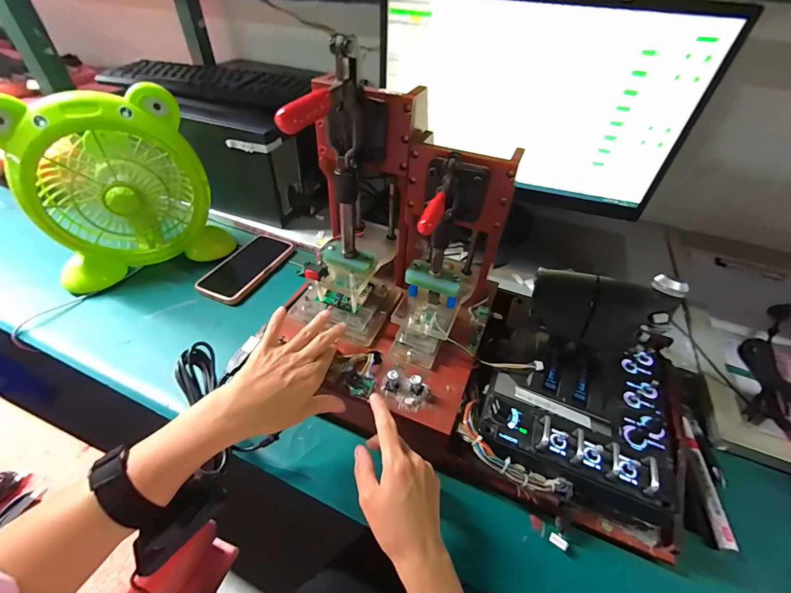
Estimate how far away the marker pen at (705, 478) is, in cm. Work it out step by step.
Edges: (683, 416), (731, 551)
Actual size across the line of sight ≈ 16.0 cm
Apparent size = √((731 - 683)² + (551 - 416)²) = 143 px
Focal length ≈ 350 px
Depth = focal length × actual size / apparent size = 350 × 16.0 / 143 = 39.2 cm
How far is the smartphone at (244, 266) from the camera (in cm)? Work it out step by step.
Edges: (210, 297), (282, 240)
Actual size across the line of sight ≈ 16.0 cm
Apparent size = √((282 - 210)² + (297 - 240)²) = 92 px
Depth = focal length × actual size / apparent size = 350 × 16.0 / 92 = 60.9 cm
